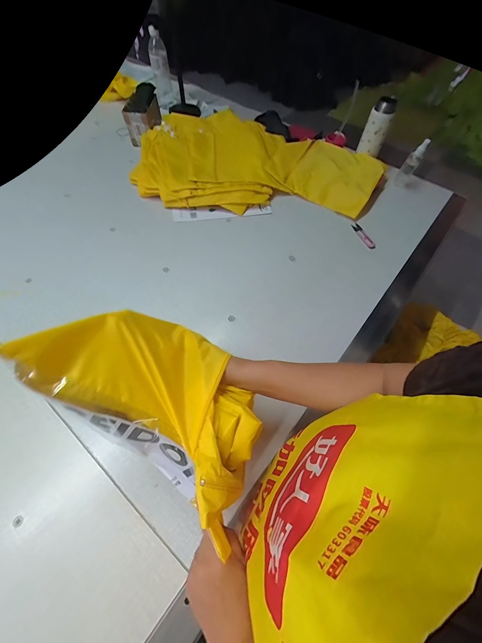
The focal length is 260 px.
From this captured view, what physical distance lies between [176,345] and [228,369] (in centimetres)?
8.5

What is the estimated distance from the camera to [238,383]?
0.361 meters

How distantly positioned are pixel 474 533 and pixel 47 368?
0.357 m

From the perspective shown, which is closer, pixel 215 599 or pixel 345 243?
pixel 215 599

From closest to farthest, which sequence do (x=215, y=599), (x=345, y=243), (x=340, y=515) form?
1. (x=340, y=515)
2. (x=215, y=599)
3. (x=345, y=243)

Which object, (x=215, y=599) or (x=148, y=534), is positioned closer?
(x=215, y=599)

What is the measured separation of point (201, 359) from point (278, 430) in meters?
0.222

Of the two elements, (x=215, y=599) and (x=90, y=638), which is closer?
(x=215, y=599)

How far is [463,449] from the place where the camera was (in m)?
0.166

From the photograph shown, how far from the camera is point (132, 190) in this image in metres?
0.788

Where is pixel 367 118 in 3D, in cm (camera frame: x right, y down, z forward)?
(37.1, -59.3, 74.9)

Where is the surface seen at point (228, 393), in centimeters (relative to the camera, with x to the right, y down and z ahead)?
(-1.8, 10.1, 36.0)

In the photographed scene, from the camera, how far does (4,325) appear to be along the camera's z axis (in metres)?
0.558

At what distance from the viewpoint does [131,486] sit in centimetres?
42.2

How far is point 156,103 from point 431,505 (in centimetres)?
120.8

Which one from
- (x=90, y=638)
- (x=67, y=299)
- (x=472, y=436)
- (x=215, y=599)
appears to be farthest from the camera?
(x=67, y=299)

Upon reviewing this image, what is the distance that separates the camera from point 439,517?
5.97 inches

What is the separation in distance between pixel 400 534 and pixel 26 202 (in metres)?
1.123

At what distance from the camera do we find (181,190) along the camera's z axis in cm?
73.0

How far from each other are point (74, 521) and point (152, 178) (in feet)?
2.677

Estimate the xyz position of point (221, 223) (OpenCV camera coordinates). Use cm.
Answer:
(-5.6, -28.5, 74.6)

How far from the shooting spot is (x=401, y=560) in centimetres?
14.4

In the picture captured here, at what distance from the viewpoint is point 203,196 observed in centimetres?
72.3
